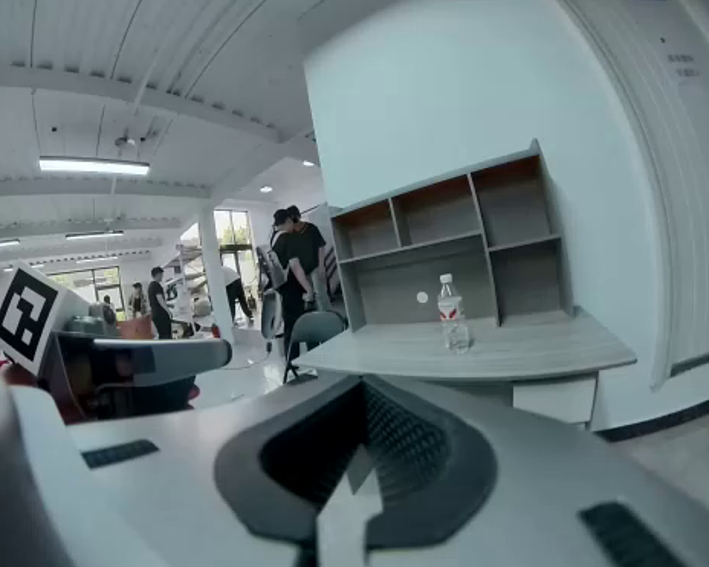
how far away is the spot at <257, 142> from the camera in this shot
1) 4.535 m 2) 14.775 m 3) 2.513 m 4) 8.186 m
3)

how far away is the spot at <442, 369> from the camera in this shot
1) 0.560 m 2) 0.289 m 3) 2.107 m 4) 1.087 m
1)

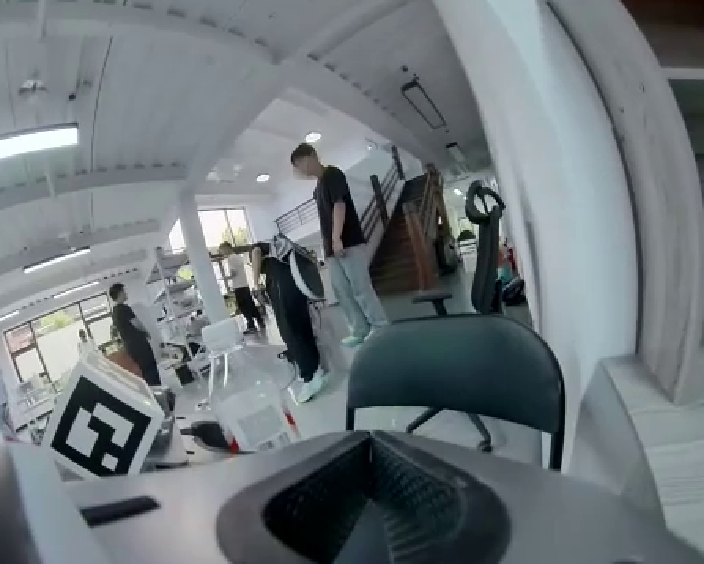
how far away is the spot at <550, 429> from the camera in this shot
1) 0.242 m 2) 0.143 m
1)

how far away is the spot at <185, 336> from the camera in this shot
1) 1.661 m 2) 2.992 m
2)

